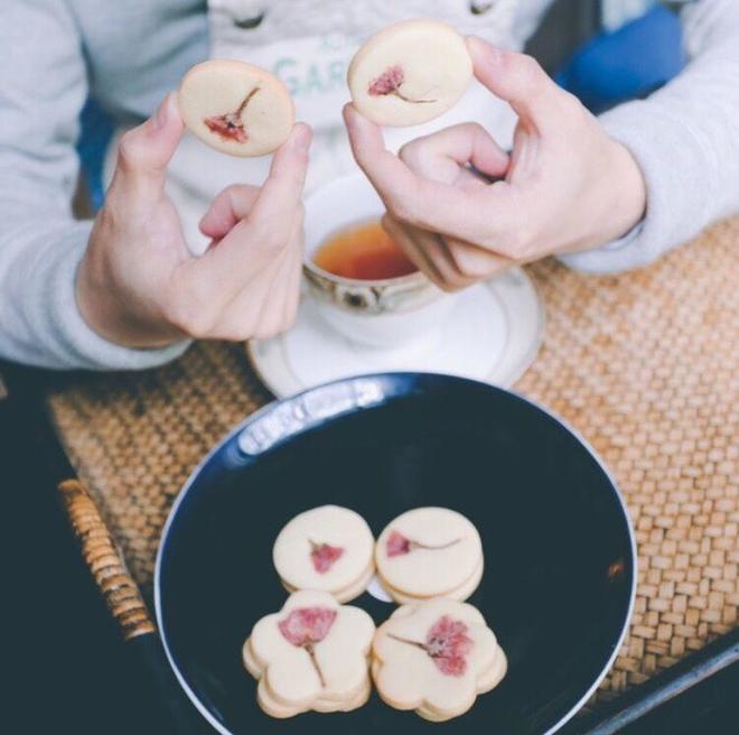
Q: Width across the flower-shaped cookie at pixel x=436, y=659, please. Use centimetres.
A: approximately 5.5 centimetres
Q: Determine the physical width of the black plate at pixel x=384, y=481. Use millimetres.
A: approximately 215 millimetres
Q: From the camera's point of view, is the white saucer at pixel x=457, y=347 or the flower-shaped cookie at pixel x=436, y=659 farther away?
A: the white saucer
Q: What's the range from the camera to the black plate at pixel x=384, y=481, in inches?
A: approximately 24.1 inches
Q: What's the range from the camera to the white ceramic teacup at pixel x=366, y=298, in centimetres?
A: approximately 62.3 centimetres
